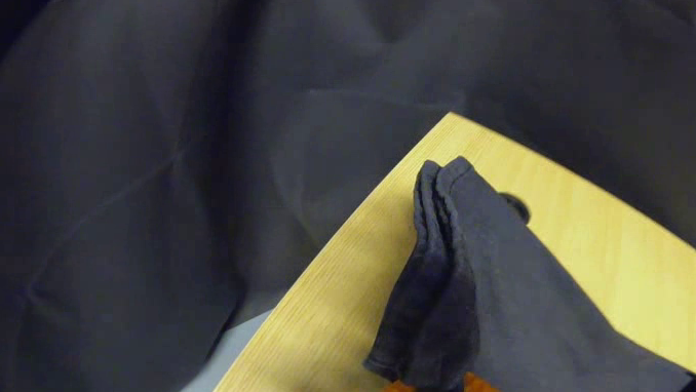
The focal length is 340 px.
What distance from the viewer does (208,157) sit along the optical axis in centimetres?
51.1

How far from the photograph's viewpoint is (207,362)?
810 mm

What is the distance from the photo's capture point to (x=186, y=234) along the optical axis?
552 millimetres

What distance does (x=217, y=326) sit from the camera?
76.4 cm

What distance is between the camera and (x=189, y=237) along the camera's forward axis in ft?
1.839

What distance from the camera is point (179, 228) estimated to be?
529 mm

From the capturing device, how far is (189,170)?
1.606ft

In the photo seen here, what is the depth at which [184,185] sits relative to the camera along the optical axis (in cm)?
49.3

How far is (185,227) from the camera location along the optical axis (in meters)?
0.541
